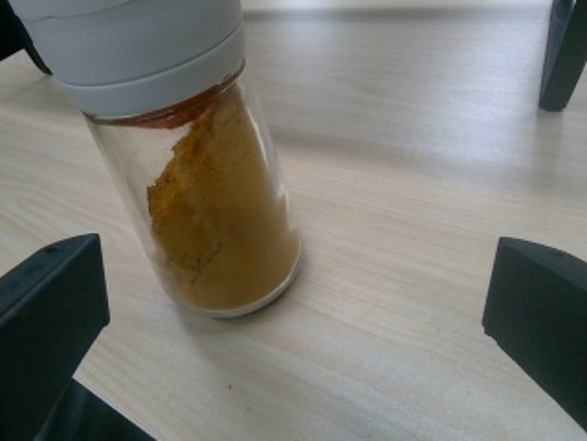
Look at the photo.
<question>how far between the surface at x=173, y=57 and the surface at x=472, y=160
A. 0.34 meters B. 0.16 meters</question>
<answer>B</answer>
<question>Quick check: how far is the surface at x=33, y=30 from the surface at x=191, y=283?
A. 0.22 meters B. 0.09 meters C. 0.14 meters</question>
<answer>B</answer>
<question>Report the depth value at the surface at x=312, y=408.
A. 0.13 meters B. 0.22 meters</question>
<answer>A</answer>
<question>Any idea how far the surface at x=312, y=408 is from the surface at x=109, y=203?
A. 0.10 meters B. 0.06 meters C. 0.16 meters D. 0.03 meters</question>
<answer>C</answer>
<question>I need the depth offset of the surface at x=191, y=283 relative to the surface at x=33, y=30, please.
A. 0.06 meters B. 0.09 meters C. 0.04 meters D. 0.15 meters</question>
<answer>A</answer>
<question>Say the depth of the surface at x=173, y=57.
A. 0.04 meters B. 0.08 meters</question>
<answer>B</answer>
